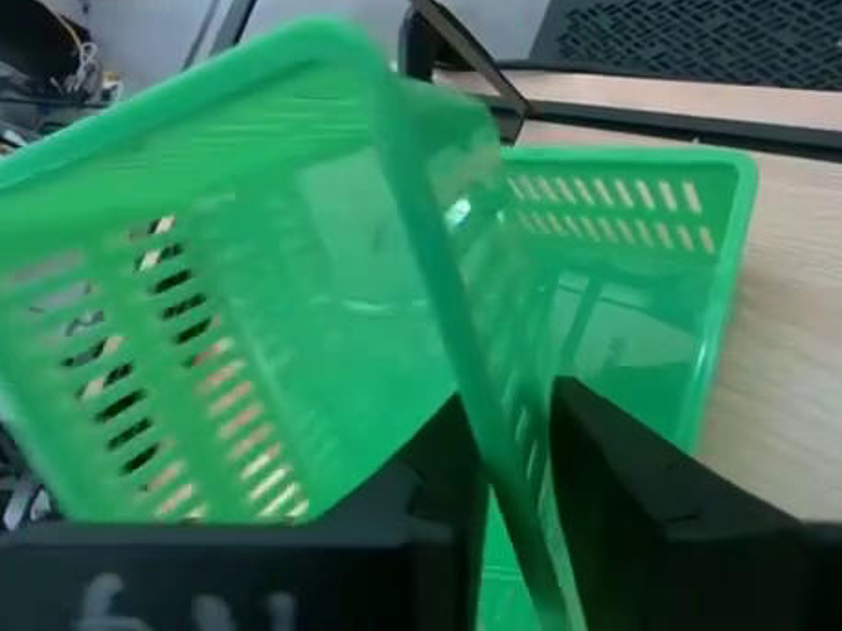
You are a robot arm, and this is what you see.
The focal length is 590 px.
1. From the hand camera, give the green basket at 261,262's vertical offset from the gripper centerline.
0.9 cm up
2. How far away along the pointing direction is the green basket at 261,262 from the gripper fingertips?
about 6.1 cm
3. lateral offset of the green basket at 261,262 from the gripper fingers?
6.5 cm left
